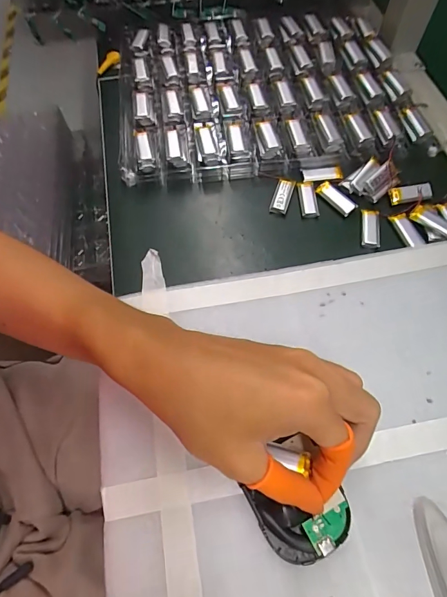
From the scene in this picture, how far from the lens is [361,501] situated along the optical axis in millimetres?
239

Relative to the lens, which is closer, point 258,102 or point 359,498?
point 359,498

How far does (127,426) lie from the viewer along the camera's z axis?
0.820 feet

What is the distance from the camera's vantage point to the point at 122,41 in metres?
0.49

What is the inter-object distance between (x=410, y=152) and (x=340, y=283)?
7.26 inches

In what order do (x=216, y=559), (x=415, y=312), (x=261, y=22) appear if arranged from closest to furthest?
(x=216, y=559) < (x=415, y=312) < (x=261, y=22)

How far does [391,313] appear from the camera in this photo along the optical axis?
0.30m

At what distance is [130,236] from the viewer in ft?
1.12

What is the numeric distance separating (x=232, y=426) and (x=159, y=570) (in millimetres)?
112

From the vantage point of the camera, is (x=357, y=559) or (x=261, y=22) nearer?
(x=357, y=559)

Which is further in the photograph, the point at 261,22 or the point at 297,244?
the point at 261,22

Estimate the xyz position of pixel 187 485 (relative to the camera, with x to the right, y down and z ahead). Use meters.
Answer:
(-0.023, 0.119, 0.240)

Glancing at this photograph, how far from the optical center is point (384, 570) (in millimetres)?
223

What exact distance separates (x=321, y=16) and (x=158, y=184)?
1.229ft

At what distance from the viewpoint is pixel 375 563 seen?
8.83 inches

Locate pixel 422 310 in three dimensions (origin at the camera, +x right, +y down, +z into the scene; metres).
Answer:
(0.156, 0.009, 0.296)

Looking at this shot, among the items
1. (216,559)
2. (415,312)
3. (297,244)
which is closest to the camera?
(216,559)

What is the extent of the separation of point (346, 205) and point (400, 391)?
6.84 inches

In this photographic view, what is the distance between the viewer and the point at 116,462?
246 mm

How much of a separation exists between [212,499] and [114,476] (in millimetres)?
64

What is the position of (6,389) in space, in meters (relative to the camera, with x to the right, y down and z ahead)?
(-0.220, 0.092, 0.381)

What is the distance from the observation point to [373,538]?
0.755ft

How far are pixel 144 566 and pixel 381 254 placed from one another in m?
0.29
